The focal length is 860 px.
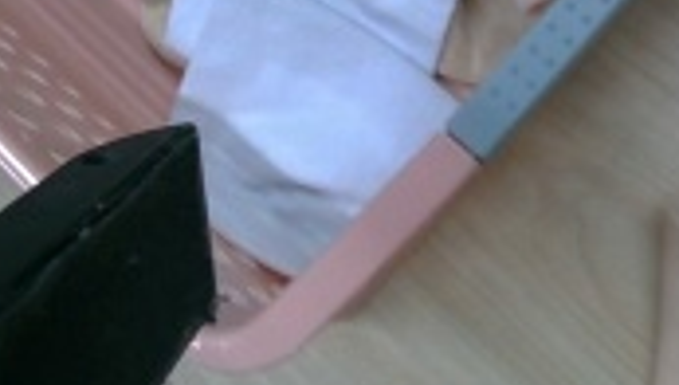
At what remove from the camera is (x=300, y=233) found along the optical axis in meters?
0.257

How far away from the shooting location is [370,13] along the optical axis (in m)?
0.255

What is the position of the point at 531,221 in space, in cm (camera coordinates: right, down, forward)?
(5.6, 0.9, 24.6)

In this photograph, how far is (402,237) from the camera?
0.172m

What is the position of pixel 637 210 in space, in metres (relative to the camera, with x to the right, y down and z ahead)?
(0.086, 0.006, 0.238)

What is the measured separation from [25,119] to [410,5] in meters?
0.104

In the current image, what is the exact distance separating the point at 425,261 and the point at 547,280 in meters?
0.036

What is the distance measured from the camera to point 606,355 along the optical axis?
23.4 centimetres

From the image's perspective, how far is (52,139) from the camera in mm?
220

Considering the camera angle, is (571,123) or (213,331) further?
(571,123)

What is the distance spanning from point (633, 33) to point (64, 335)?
0.213 m

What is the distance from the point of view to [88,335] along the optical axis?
7.6 cm

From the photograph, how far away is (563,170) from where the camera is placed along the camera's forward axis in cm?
24.6

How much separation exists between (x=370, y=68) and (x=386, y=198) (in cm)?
8.8

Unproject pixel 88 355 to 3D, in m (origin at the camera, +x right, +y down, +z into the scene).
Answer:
(-0.019, 0.013, 0.077)

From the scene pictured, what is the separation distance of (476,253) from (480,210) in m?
0.013

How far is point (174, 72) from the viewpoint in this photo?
0.284m

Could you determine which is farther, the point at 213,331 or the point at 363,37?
the point at 363,37

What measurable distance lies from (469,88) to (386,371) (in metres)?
0.085

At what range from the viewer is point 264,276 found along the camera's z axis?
0.796ft
